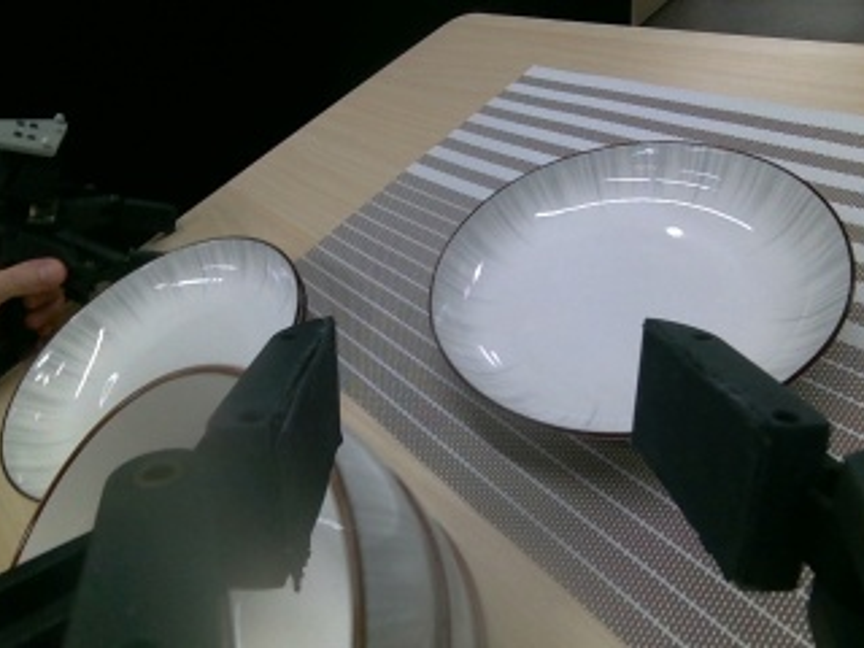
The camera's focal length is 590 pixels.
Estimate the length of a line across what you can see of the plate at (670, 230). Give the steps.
Physical span ≈ 17.7 cm
Edges: (442, 347), (836, 215)
Apparent span = √((836 - 442)² + (347 - 215)²) = 416 px
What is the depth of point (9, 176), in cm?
37.2
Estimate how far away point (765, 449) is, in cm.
6.9
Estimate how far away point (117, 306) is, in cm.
37.9
